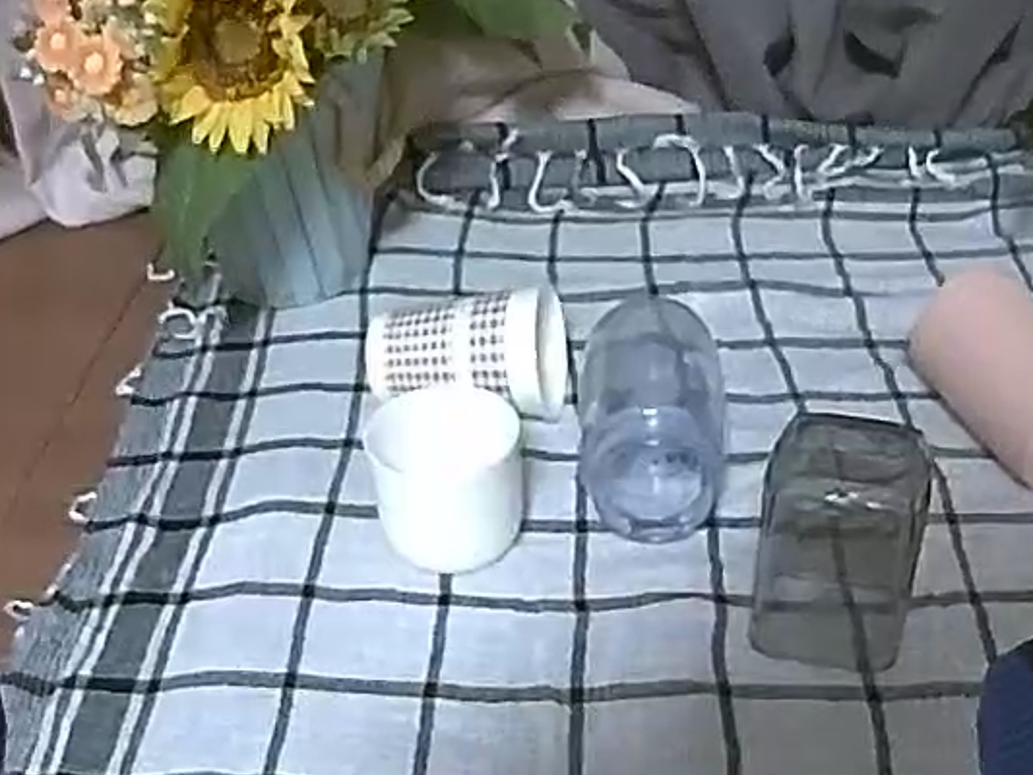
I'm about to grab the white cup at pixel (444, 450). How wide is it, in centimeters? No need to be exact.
Approx. 6 cm
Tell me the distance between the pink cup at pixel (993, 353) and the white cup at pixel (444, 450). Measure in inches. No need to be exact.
Approx. 11 in
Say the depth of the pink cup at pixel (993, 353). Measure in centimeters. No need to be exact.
Approx. 55 cm
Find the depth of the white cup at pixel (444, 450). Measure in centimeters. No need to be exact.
Approx. 52 cm
